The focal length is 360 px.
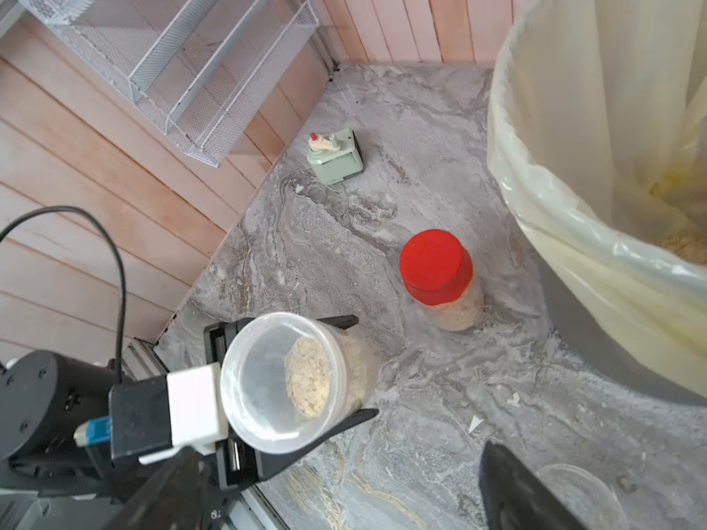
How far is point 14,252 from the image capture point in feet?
1.802

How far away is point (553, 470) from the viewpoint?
0.356m

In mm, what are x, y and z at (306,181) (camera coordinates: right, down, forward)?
(-94, -152, 693)

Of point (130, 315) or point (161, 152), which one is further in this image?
point (130, 315)

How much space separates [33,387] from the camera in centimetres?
21.2

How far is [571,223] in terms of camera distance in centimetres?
16.3

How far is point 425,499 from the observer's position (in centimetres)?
39.2

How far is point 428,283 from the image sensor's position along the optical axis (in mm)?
351

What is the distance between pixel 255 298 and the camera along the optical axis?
2.049ft

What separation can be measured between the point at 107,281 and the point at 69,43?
36.8cm

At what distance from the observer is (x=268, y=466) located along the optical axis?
210 millimetres

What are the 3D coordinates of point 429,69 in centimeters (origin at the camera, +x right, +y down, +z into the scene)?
(14.1, -34.4, 67.5)

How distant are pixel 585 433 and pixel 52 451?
437 mm

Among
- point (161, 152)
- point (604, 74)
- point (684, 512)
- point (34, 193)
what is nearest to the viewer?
point (604, 74)

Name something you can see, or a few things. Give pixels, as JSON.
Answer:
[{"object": "clear lid", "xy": [580, 500]}]

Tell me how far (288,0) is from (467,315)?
0.598 meters

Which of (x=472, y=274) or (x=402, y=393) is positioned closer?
(x=472, y=274)

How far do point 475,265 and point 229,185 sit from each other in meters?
0.549
